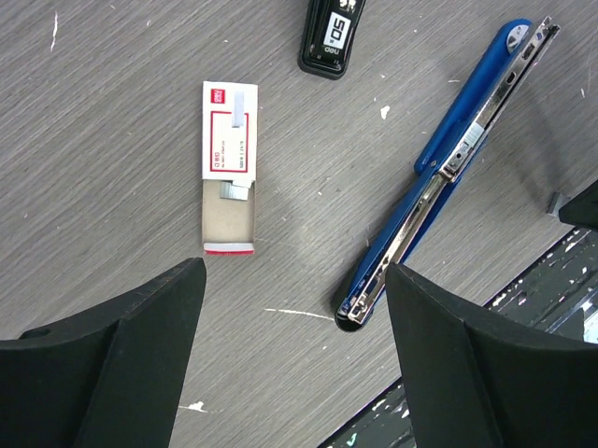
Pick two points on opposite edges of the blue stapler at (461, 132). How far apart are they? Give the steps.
Physical size: about 27.6 cm
Opposite edges: (336, 323), (533, 25)
Size in pixels = sqrt((533 - 336)^2 + (323 - 25)^2) = 357 px
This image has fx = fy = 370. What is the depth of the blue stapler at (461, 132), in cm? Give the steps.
Depth = focal length * physical size / size in pixels = 370 * 27.6 / 357 = 28.6 cm
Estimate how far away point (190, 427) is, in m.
0.294
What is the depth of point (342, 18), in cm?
23.1
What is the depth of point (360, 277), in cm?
27.9
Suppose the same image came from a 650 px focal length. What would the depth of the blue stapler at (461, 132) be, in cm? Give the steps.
Depth = focal length * physical size / size in pixels = 650 * 27.6 / 357 = 50.3 cm
